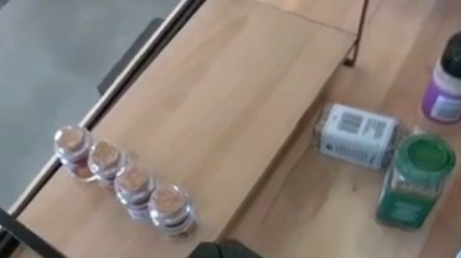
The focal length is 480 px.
<question>Rotating the image by a half turn, which half holds the green-lidded jar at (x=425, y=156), right or left?</question>
<answer>Left</answer>
<question>Pushing the green-lidded jar from its left side in the image, would it travel toward the middle or the edge of the photo?</question>
<answer>The edge</answer>
